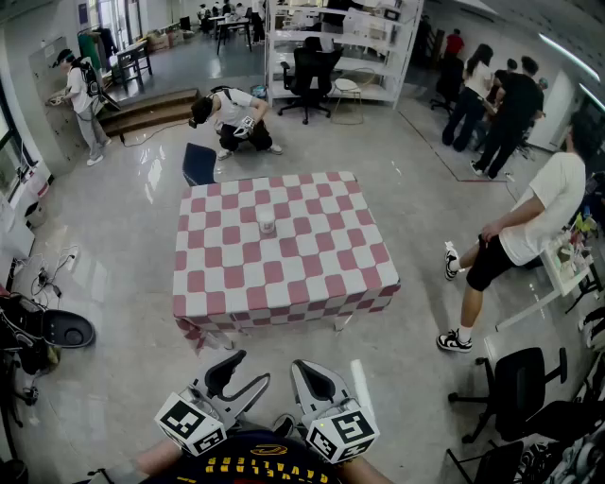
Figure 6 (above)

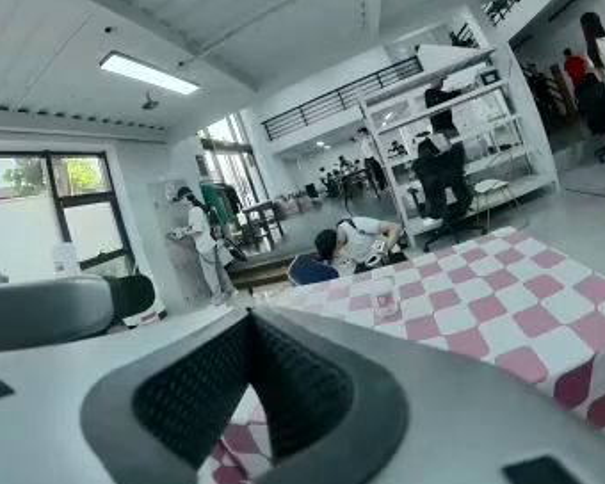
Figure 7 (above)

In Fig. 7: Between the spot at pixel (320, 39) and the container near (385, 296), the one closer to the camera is the container near (385, 296).
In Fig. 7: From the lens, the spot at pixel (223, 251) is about eleven feet away.
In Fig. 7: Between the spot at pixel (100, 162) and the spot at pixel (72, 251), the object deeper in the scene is the spot at pixel (100, 162).
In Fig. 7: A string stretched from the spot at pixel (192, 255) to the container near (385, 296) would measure twelve feet.
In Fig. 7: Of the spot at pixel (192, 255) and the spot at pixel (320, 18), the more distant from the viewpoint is the spot at pixel (192, 255).
